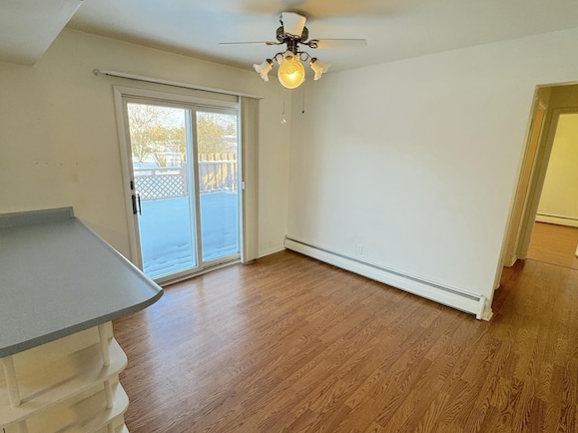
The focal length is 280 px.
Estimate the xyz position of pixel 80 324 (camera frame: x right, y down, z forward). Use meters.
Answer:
(-0.71, 0.37, 0.93)

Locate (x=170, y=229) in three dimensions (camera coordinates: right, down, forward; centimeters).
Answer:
(-139, 16, 325)

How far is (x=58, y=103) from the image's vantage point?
7.29 ft

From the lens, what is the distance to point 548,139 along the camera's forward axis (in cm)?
382

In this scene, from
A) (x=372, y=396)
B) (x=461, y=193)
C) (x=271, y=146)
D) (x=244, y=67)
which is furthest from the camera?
(x=271, y=146)

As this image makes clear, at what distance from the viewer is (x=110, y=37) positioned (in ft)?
7.89

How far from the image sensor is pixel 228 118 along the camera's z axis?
139 inches

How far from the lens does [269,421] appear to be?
1671 mm

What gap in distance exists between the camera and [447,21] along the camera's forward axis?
6.82 feet

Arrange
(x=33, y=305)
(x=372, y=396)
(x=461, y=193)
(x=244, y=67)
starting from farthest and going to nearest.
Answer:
(x=244, y=67)
(x=461, y=193)
(x=372, y=396)
(x=33, y=305)

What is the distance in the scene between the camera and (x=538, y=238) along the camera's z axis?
17.7 ft

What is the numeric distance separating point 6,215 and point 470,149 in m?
3.94

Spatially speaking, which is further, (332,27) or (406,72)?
(406,72)

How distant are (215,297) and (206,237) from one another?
91cm

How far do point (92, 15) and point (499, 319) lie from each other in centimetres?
430

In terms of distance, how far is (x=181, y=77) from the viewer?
115 inches

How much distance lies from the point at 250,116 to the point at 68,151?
2004mm

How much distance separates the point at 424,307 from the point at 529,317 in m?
0.94

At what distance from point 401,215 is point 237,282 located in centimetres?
207

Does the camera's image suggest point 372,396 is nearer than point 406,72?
Yes

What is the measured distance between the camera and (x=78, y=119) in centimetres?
234

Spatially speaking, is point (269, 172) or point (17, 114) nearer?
point (17, 114)

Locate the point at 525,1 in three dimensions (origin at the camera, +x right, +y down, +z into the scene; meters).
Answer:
(1.44, -1.31, 1.80)
